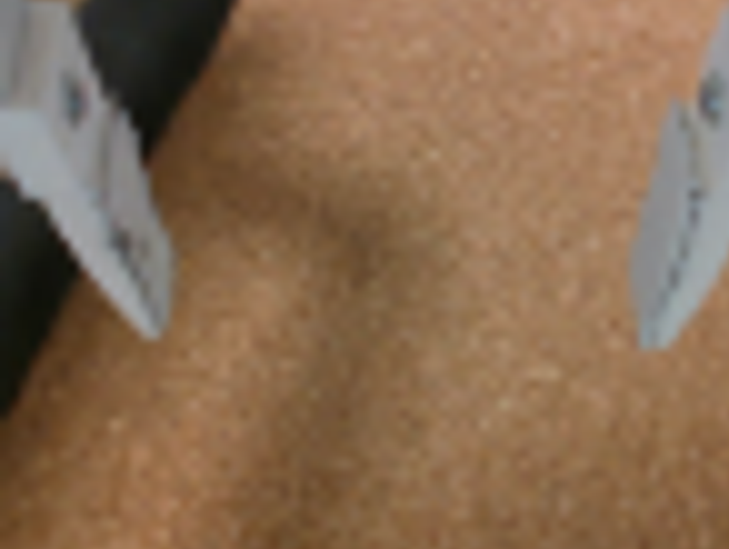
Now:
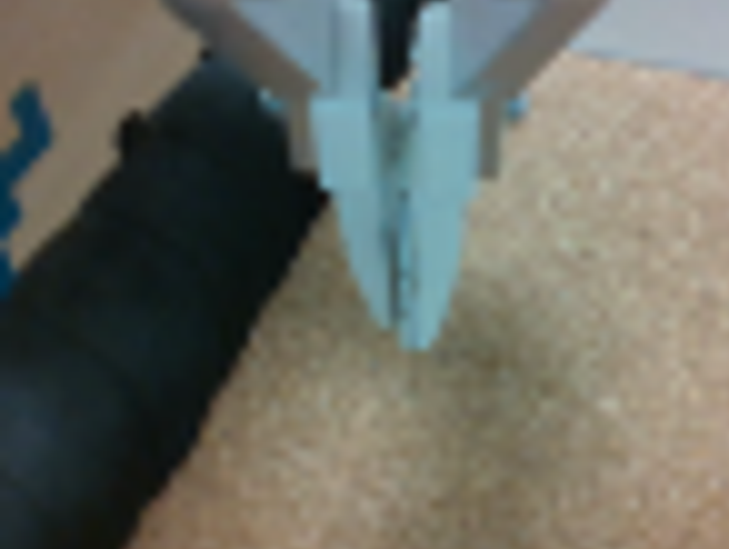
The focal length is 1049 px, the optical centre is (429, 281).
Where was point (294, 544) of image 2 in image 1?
out of view
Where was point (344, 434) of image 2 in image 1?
out of view
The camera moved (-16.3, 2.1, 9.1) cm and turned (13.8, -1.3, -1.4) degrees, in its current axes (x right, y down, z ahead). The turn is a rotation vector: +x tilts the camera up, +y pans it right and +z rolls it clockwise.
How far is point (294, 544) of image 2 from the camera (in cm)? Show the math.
Match in image 1: out of view, so can't triangulate
Depth ≈ 28.5 cm
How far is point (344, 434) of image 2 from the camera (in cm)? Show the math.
Match in image 1: out of view, so can't triangulate
Depth ≈ 30.8 cm
